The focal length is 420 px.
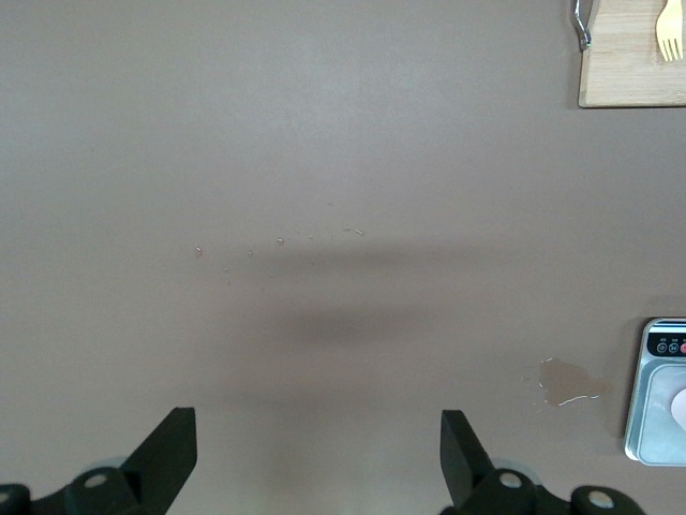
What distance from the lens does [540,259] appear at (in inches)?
20.24

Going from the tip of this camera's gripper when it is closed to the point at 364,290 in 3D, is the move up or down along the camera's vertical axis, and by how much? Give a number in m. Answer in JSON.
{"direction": "up", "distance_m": 0.027}

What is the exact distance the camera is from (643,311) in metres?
0.529

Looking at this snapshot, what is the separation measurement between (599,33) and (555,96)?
0.075 metres

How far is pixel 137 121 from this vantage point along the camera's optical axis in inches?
18.89

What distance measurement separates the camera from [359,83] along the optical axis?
1.533ft

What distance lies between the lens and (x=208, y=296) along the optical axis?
53.1 cm

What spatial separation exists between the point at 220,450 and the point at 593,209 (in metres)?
0.587

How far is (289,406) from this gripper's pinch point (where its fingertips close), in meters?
0.430

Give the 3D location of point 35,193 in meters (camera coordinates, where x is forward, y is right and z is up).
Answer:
(0.502, -0.378, 0.084)

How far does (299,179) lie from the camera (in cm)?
49.4

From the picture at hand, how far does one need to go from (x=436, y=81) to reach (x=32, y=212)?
511 mm

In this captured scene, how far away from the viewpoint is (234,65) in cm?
46.4

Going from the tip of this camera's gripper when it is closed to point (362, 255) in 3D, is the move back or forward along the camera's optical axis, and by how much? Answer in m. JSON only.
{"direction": "forward", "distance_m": 0.351}

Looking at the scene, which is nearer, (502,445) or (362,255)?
(362,255)

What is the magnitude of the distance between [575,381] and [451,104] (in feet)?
1.300

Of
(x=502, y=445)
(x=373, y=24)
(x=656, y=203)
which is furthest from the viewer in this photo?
(x=502, y=445)

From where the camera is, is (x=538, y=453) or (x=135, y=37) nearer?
(x=135, y=37)

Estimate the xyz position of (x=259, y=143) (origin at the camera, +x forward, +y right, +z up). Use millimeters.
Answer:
(485, -101, 139)

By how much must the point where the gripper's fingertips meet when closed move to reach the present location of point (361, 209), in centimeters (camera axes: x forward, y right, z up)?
(33.8, 2.9, 12.5)

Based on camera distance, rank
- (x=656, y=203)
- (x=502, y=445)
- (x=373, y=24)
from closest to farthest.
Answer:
(x=373, y=24) → (x=656, y=203) → (x=502, y=445)

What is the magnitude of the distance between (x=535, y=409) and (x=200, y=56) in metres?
0.612

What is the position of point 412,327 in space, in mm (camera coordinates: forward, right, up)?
(538, 85, -85)

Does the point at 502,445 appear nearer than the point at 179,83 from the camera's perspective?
No

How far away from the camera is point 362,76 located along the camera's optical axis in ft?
1.528

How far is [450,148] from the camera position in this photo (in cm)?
48.4

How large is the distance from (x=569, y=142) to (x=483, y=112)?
0.353 ft
